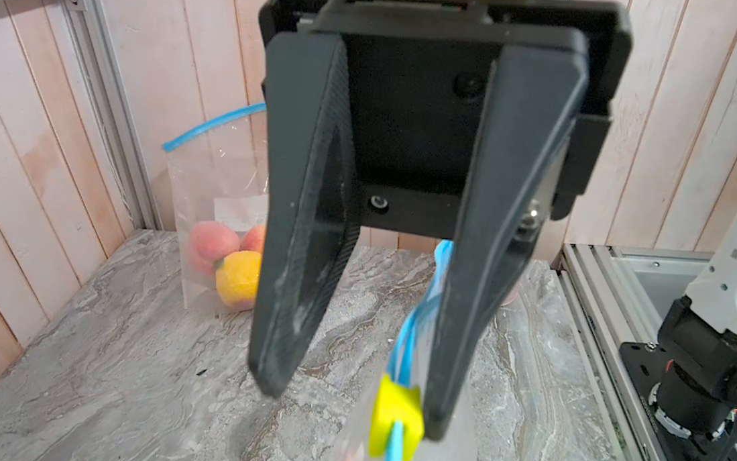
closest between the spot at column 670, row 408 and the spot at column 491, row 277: the spot at column 491, row 277
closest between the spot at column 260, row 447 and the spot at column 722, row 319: the spot at column 722, row 319
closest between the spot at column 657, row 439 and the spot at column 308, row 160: the spot at column 308, row 160
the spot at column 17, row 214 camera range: 22 inches
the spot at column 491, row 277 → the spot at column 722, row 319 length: 16 inches
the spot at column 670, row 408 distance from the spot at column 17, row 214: 30 inches
